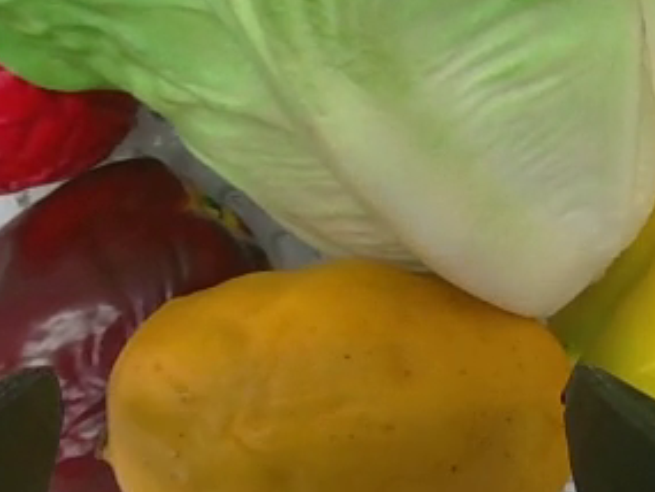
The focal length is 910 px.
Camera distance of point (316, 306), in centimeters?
15
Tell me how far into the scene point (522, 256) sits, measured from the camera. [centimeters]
16
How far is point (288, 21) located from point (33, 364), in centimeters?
10
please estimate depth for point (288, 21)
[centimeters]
12
